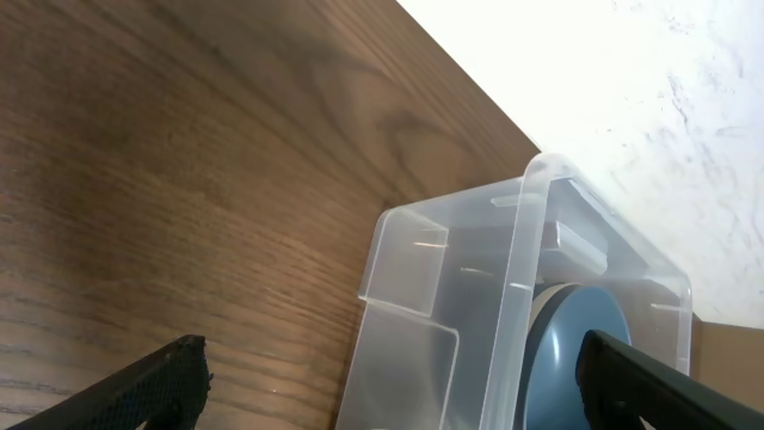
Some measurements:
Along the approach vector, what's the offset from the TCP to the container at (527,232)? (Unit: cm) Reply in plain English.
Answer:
It's 8.9 centimeters.
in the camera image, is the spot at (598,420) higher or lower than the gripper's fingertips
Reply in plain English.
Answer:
In the camera image, the spot at (598,420) appears lower than the gripper's fingertips.
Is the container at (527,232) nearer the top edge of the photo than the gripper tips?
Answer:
Yes.
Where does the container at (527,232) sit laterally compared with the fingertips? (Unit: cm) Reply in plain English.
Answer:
I'd say 6.7 centimeters to the right.
